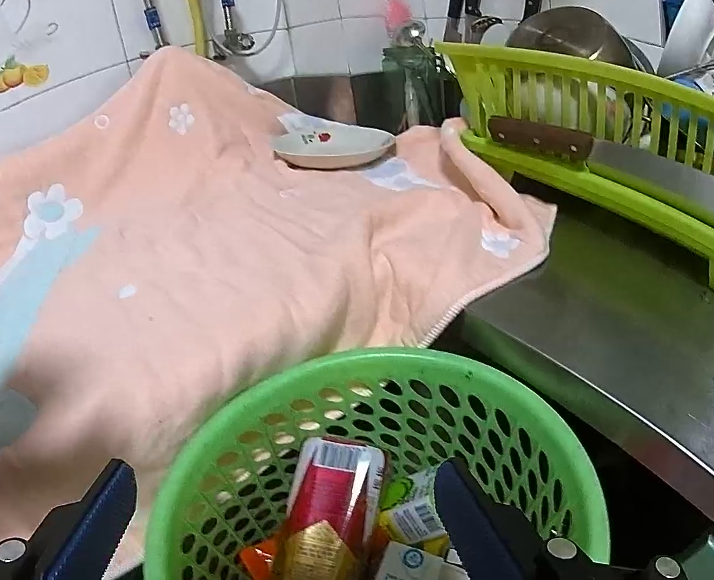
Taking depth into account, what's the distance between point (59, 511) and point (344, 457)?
Approximately 8.6in.
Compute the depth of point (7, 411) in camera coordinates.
Approximately 8.9in.
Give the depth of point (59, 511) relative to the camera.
Approximately 2.6in.
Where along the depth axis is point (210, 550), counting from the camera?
Approximately 9.2in.
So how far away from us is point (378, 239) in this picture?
Approximately 14.4in.
